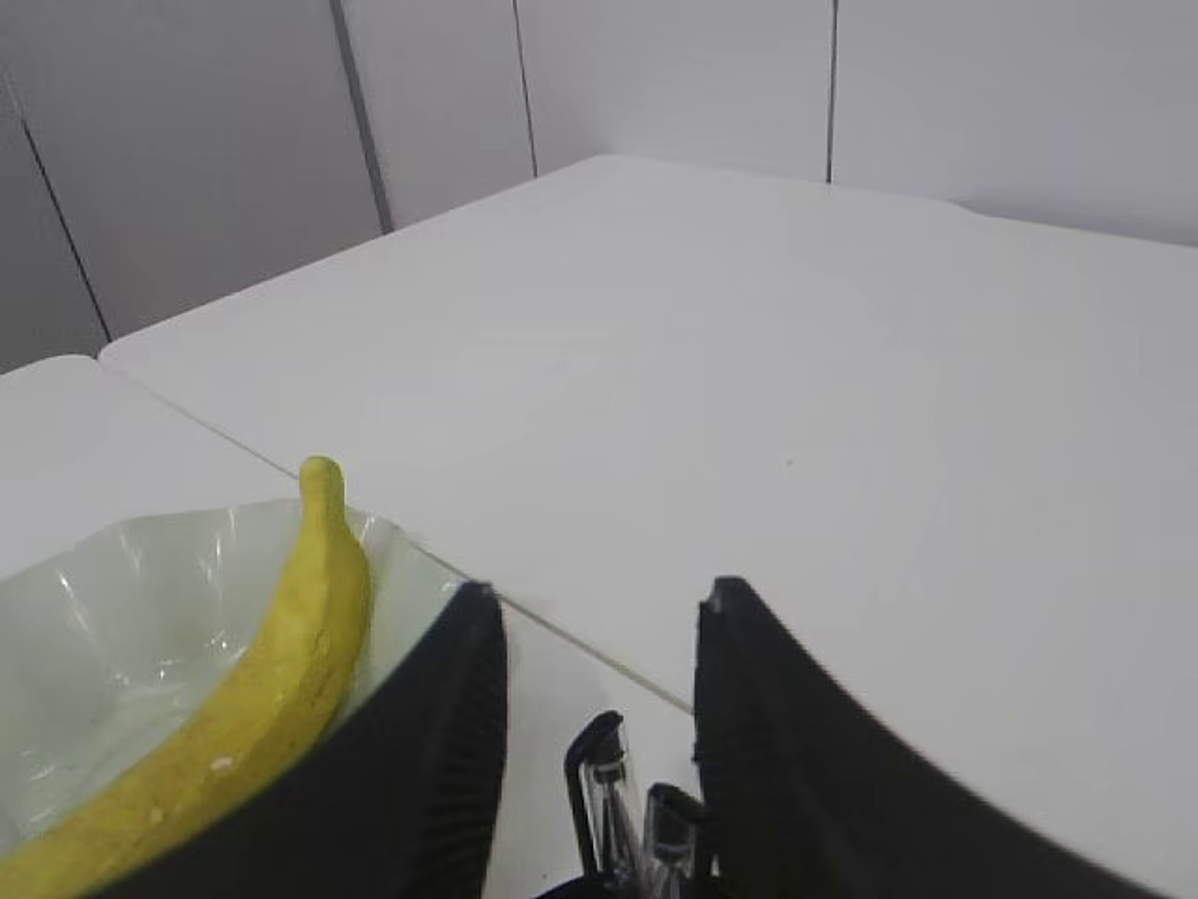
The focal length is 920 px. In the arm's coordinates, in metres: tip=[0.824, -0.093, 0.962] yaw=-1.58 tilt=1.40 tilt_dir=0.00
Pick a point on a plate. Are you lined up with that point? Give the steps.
Plate: pixel (96, 656)
Spot straight below the gripper: below the image
Error right in the image ≈ -0.209 m
Error up in the image ≈ 0.174 m
Image right, in the arm's axes = (cos(yaw), sin(yaw)) = (cos(-1.58), sin(-1.58)) = (-0.009, -1.000)
Image up, in the arm's axes = (-sin(yaw), cos(yaw)) = (1.000, -0.009)
Move = error right × image right + error up × image up = -0.209 × (-0.009, -1.000) + 0.174 × (1.000, -0.009) = (0.176, 0.207) m
Goal = tip + move = (0.824, -0.093) + (0.176, 0.207) = (1.000, 0.114) m
Length of the move = √(0.176² + 0.207²) = 0.272 m
Lined up (within 0.02 m)? 0.272 ≥ 0.02, so no
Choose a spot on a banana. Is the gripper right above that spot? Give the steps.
Banana: pixel (246, 701)
Spot straight below the gripper: below the image
Error right in the image ≈ -0.131 m
Error up in the image ≈ 0.134 m
Image right, in the arm's axes = (cos(yaw), sin(yaw)) = (cos(-1.58), sin(-1.58)) = (-0.009, -1.000)
Image up, in the arm's axes = (-sin(yaw), cos(yaw)) = (1.000, -0.009)
Move = error right × image right + error up × image up = -0.131 × (-0.009, -1.000) + 0.134 × (1.000, -0.009) = (0.135, 0.130) m
Goal = tip + move = (0.824, -0.093) + (0.135, 0.130) = (0.959, 0.037) m
Length of the move = √(0.135² + 0.130²) = 0.187 m
Lined up (within 0.02 m)? 0.187 ≥ 0.02, so no
